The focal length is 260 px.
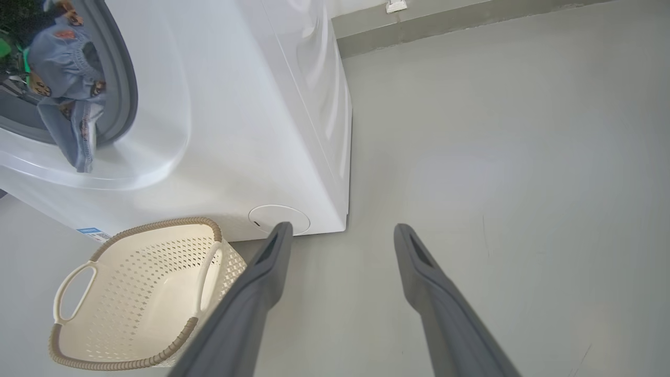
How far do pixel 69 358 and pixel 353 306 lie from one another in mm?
421

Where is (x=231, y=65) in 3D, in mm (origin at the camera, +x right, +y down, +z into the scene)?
(-100, -115, 241)

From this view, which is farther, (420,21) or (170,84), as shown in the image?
(420,21)

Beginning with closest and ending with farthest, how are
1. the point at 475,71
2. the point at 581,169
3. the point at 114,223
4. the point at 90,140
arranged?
the point at 90,140, the point at 581,169, the point at 114,223, the point at 475,71

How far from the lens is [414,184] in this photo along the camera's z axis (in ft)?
1.71

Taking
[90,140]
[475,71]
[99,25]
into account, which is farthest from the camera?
[475,71]

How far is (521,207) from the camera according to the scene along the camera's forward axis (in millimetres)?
429

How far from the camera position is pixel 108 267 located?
47.2 centimetres

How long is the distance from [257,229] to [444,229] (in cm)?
34.6

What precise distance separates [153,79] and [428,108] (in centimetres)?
58.3

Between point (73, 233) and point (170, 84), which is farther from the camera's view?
point (73, 233)

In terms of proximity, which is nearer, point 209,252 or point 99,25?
point 99,25

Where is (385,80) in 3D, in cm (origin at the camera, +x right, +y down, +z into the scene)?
(15.4, -32.5, 78.3)

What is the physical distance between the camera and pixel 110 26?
23.3 centimetres

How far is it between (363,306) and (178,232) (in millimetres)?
363

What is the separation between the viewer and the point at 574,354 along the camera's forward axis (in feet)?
0.97

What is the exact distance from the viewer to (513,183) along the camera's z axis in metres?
0.46

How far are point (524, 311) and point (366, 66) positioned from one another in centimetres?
80.5

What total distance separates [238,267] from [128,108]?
0.28 metres

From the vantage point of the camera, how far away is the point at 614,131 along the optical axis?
1.510ft

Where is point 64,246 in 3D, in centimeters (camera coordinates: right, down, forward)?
(-82.2, 18.4, 72.6)

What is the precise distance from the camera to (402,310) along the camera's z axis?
0.39 metres

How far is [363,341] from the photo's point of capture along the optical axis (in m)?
0.38
